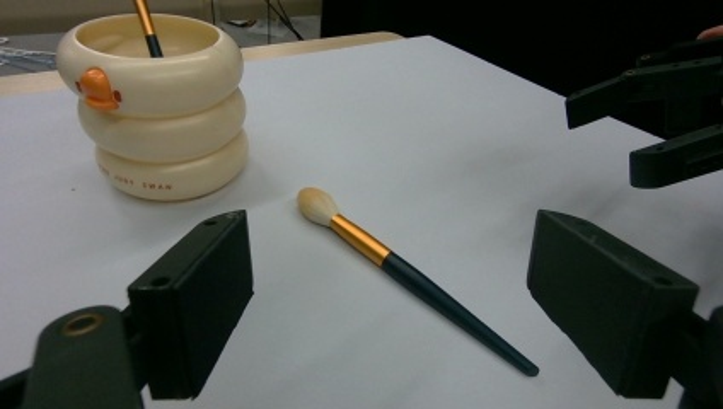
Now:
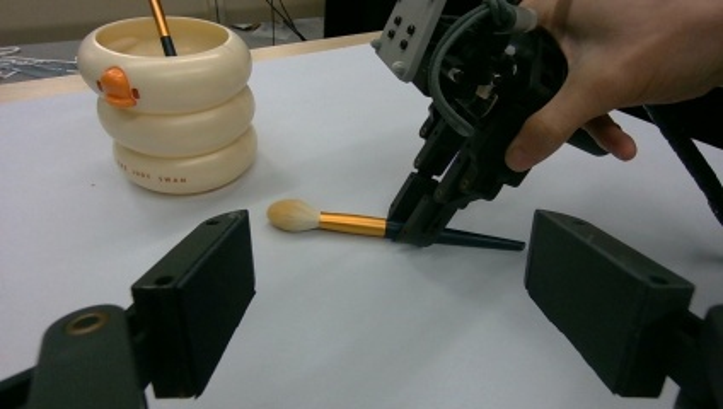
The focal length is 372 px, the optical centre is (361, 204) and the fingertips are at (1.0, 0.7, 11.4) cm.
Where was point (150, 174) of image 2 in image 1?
[134, 180]
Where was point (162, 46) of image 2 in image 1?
[148, 46]
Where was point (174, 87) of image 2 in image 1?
[160, 90]
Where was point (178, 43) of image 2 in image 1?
[164, 43]
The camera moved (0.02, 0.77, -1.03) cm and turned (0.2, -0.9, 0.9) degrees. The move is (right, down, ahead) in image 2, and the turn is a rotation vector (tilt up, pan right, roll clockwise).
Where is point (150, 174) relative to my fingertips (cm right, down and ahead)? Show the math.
Match in image 1: (134, 180)
Lens distortion: small
Without the rotation = (134, 180) rotated by (-0.2, 0.9, -0.9) degrees = (142, 185)
Shift in y = 185 − 174 = 11 px
Pixels from centre = 185 − 204 = -19 px
Depth = (focal length × move down − pixels from centre × move ahead) / shift = (372 × 0.77 − (-19) × (-1.03)) / 11 = (286.44 − 19.57) / 11 = 266.87 / 11 = 24.3 cm
Right of the camera = (x − centre x) × depth / focal length = (150 − 361) × 24.3 / 372 = -13.8 cm
Down from the camera = (y − centre y) × depth / focal length = (174 − 204) × 24.3 / 372 = -2.0 cm
From the fingertips = (right, down, depth) − fingertips = (-13.8, -2.0, 24.3) − (1.0, 0.7, 11.4) = (-14.8, -2.7, 12.9) cm
If I closed now, would that point be between the fingertips? no
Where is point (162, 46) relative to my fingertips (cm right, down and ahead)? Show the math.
Match in image 1: (148, 46)
Lens distortion: small
Without the rotation = (148, 46) rotated by (-0.2, 0.9, -0.9) degrees = (154, 52)
Shift in x = 154 − 162 = -8 px, too small to triangulate
Depth ≈ 25.8 cm
Right of the camera ≈ -13.9 cm
Down from the camera ≈ -11.1 cm
From the fingertips = (right, down, depth) − fingertips = (-13.9, -11.1, 25.8) − (1.0, 0.7, 11.4) = (-14.9, -11.8, 14.4) cm
If I closed now, would that point be between the fingertips? no
